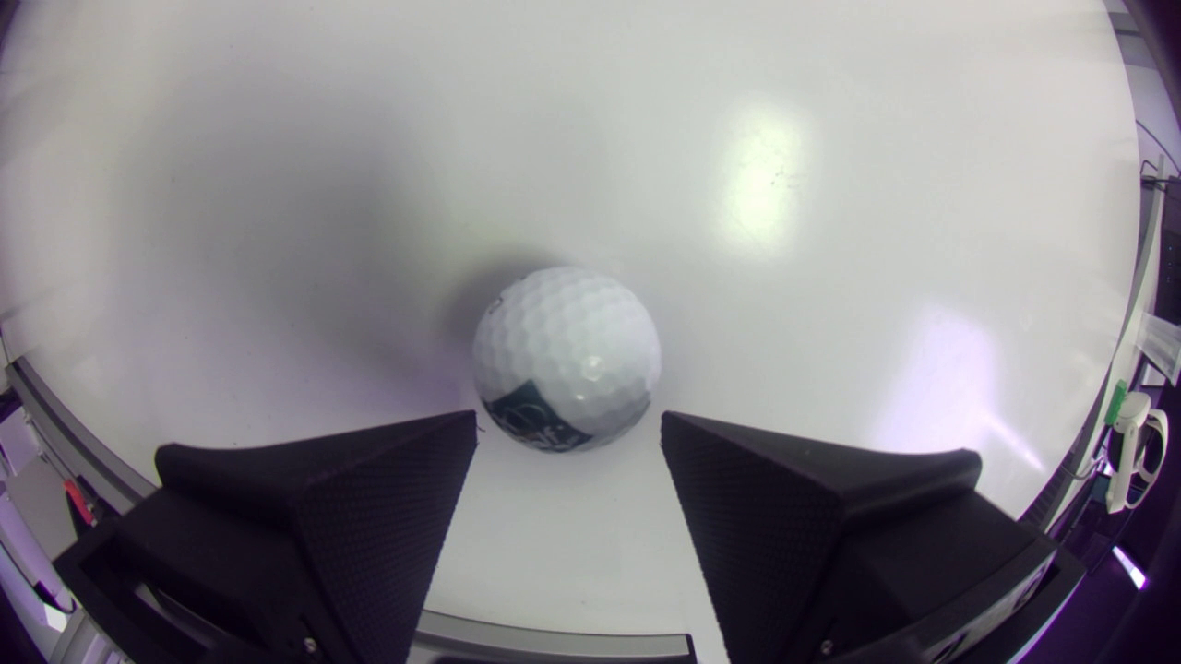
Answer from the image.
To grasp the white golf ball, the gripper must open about 4.7 centimeters.
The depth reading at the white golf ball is 9.5 centimeters.
